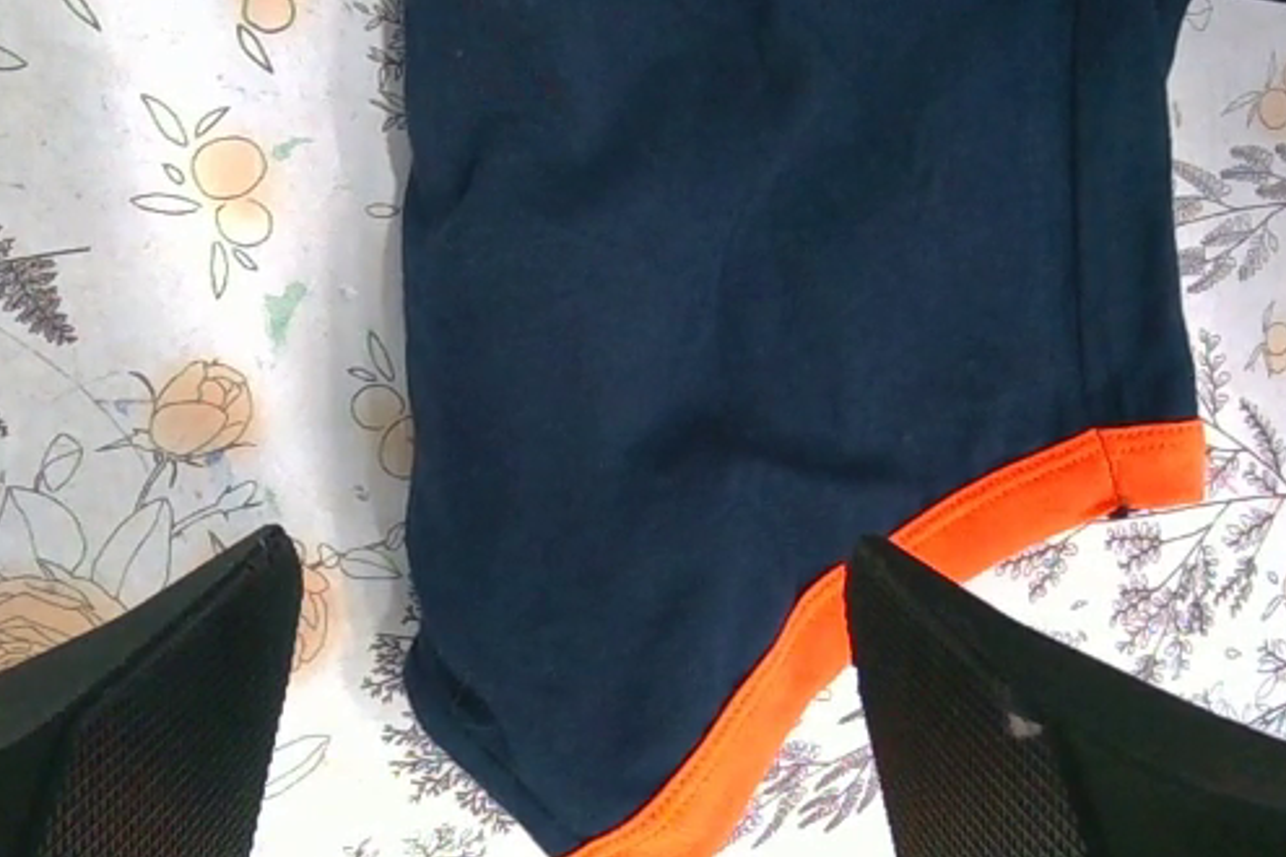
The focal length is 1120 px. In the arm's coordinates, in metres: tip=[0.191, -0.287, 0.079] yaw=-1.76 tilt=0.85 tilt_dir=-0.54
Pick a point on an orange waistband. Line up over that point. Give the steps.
Orange waistband: pixel (1134, 468)
Going straight down, the gripper lands at: (467, 497)
Gap right in the image ≈ 0.153 m
Gap up in the image ≈ -0.001 m
Image right, in the arm's axes = (cos(yaw), sin(yaw)) = (cos(-1.76), sin(-1.76)) = (-0.188, -0.982)
Image up, in the arm's axes = (-sin(yaw), cos(yaw)) = (0.982, -0.188)
Move = gap right × image right + gap up × image up = 0.153 × (-0.188, -0.982) + (-0.001) × (0.982, -0.188) = (-0.030, -0.150) m
Goal = tip + move = (0.191, -0.287) + (-0.030, -0.150) = (0.161, -0.437) m
Distance to move = √((-0.030)² + (-0.150)²) = 0.153 m
Already lined up (within 0.02 m)? 0.153 ≥ 0.02, so no
